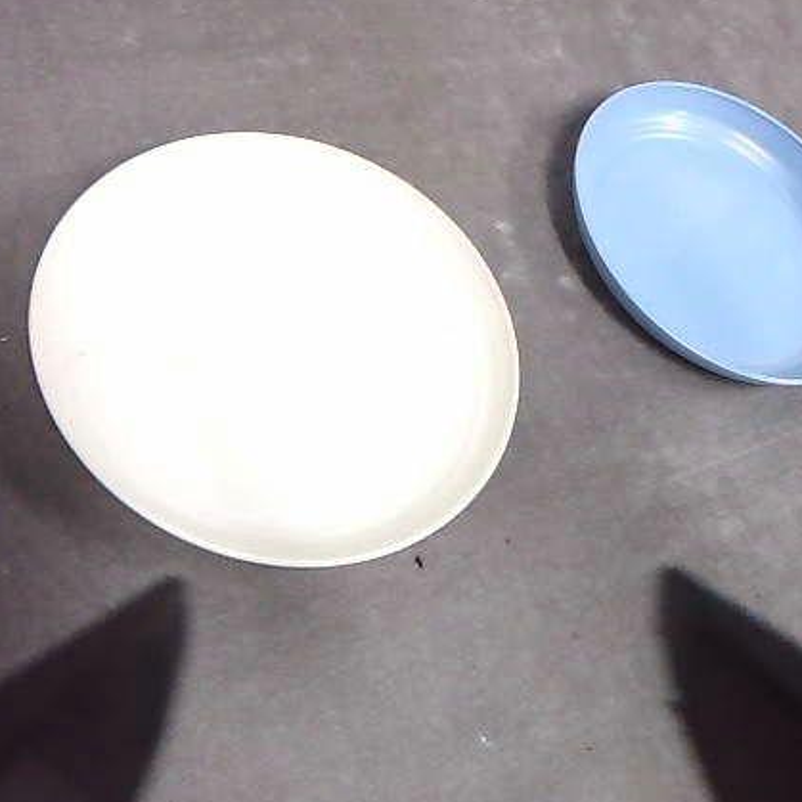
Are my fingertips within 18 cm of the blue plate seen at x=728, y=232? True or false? False.
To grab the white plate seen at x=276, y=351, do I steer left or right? left
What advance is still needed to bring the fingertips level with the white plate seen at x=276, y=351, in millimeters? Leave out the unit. 257
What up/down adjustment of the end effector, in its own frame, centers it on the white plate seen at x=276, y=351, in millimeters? down 47
